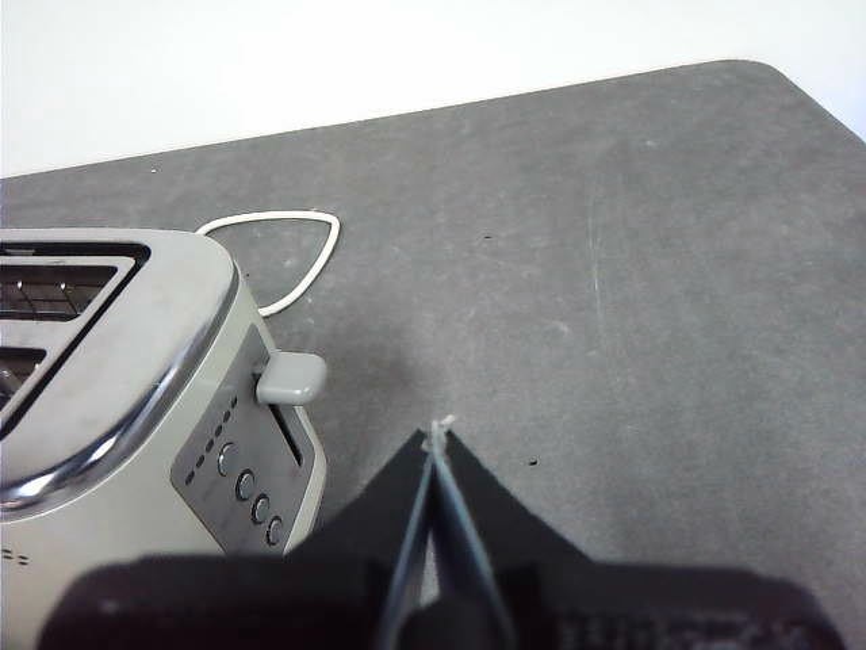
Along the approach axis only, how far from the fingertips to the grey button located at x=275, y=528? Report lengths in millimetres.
130
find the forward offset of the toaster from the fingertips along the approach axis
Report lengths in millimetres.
75
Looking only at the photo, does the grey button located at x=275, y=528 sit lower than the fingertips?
yes
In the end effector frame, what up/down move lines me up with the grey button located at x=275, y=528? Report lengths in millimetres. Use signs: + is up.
-131
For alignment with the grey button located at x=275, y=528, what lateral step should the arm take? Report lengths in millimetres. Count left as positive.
+83
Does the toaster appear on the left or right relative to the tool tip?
left
